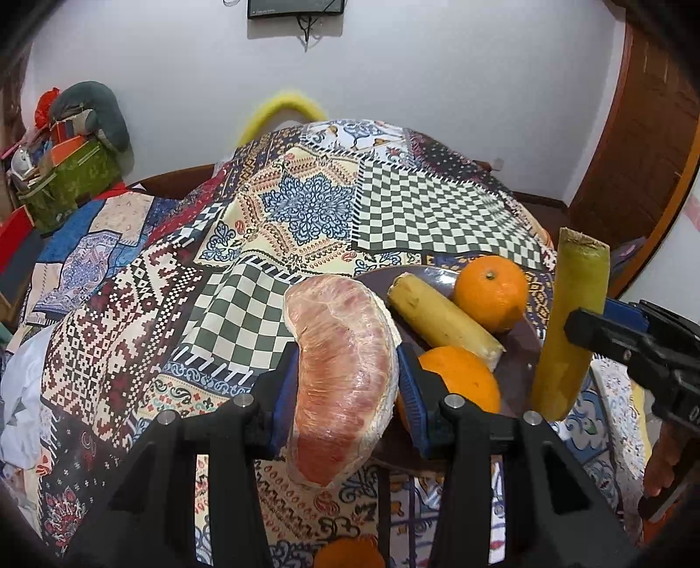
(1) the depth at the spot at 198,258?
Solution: 24.5 centimeters
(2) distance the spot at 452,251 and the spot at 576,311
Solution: 20.5 centimeters
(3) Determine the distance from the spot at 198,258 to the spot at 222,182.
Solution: 23.1 centimeters
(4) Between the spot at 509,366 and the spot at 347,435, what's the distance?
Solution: 16.0 centimeters
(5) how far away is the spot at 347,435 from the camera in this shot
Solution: 8.7 centimeters
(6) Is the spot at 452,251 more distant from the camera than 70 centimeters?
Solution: no
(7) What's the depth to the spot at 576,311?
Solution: 9.6 centimeters
